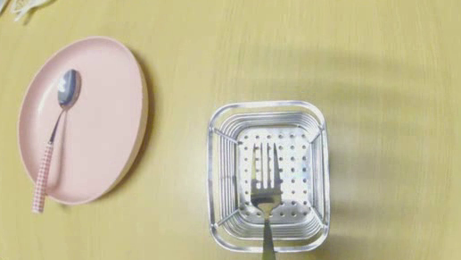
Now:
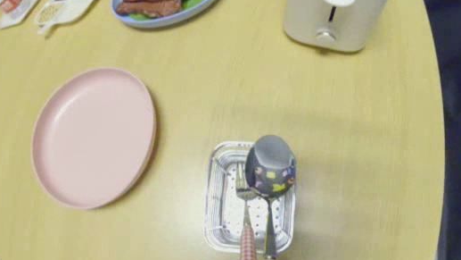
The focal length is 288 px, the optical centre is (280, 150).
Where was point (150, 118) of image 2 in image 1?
[139, 85]
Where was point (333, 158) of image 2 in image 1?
[366, 112]
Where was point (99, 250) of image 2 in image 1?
[106, 246]
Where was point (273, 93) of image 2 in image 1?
[284, 40]
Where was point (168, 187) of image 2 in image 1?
[171, 165]
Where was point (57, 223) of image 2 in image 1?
[59, 221]
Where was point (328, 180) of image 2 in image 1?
[363, 135]
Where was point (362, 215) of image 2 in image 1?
[407, 180]
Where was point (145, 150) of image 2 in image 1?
[138, 124]
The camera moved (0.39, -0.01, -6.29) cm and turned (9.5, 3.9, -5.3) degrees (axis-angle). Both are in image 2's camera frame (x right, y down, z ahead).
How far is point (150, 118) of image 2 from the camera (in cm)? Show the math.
In image 1: (139, 85)
Lens distortion: too large to triangulate
Depth by eye ≈ 32.4 cm
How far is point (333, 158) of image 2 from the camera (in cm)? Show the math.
In image 1: (366, 112)
Lens distortion: too large to triangulate
Depth by eye ≈ 33.9 cm
